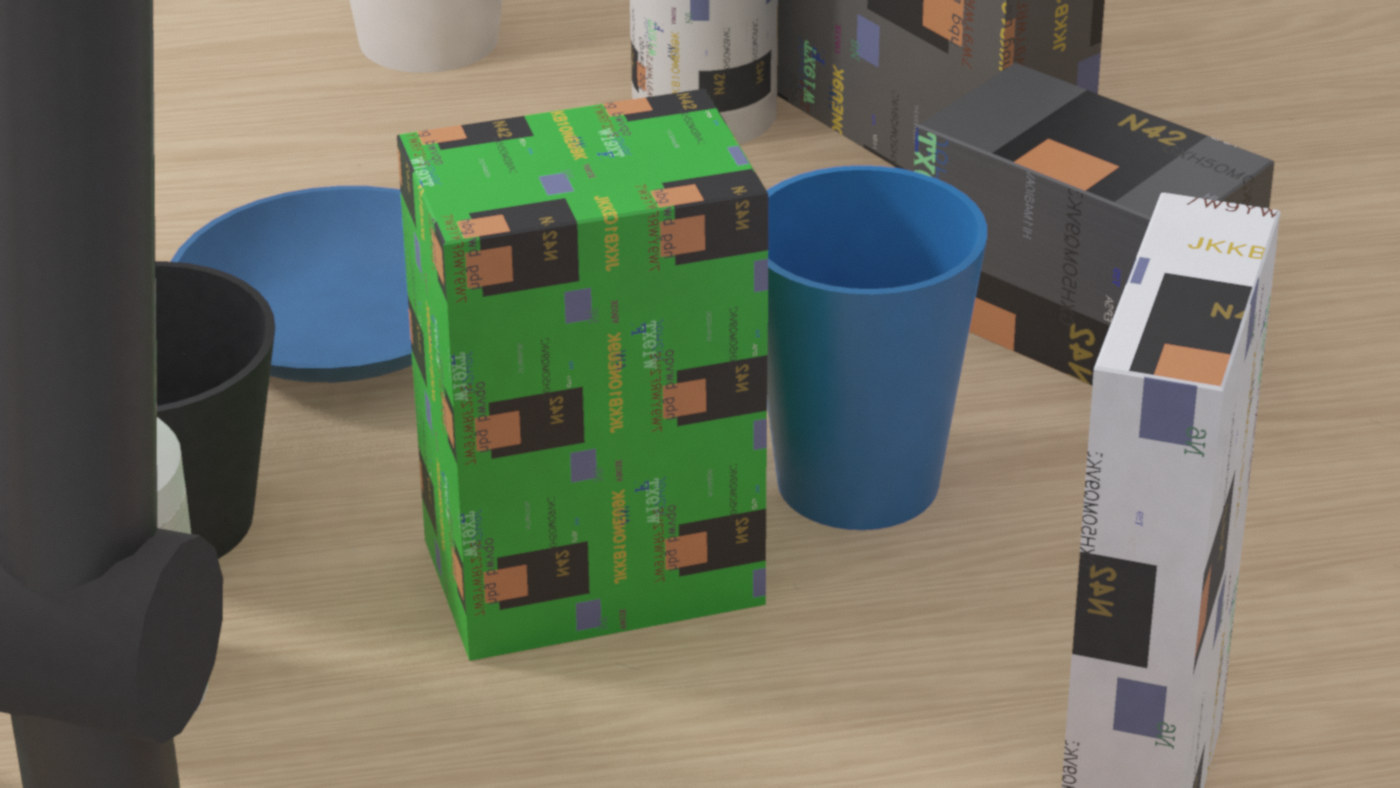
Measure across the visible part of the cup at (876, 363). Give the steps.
Physical span ≈ 12.3 cm
Opposite edges: (876, 166), (876, 529)
Span in the image = 529 - 166 = 363 px
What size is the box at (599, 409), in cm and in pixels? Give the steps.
Physical span ≈ 17.2 cm
Opposite edges: (578, 107), (615, 633)
Span in the image = sqrt((615 - 578)^2 + (633 - 107)^2) = 527 px
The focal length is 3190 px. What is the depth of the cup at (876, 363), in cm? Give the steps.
Distance = focal length * physical span / span in the image = 3190 * 12.3 / 363 = 108.1 cm
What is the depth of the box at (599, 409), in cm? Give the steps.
Distance = focal length * physical span / span in the image = 3190 * 17.2 / 527 = 104.1 cm
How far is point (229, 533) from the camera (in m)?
1.07
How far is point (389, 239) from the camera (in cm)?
121.3
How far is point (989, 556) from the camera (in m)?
1.07
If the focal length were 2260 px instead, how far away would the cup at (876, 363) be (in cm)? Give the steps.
Distance = focal length * physical span / span in the image = 2260 * 12.3 / 363 = 76.6 cm
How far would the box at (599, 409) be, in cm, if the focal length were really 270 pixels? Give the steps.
Distance = focal length * physical span / span in the image = 270 * 17.2 / 527 = 8.8 cm
